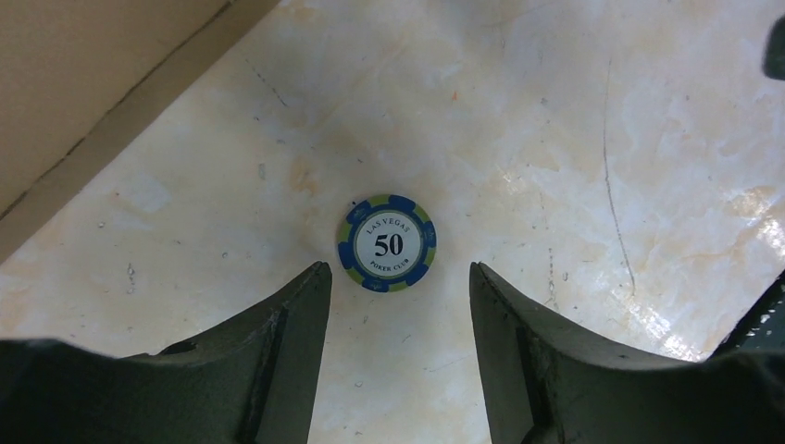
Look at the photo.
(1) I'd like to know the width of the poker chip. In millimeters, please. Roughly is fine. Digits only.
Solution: 40
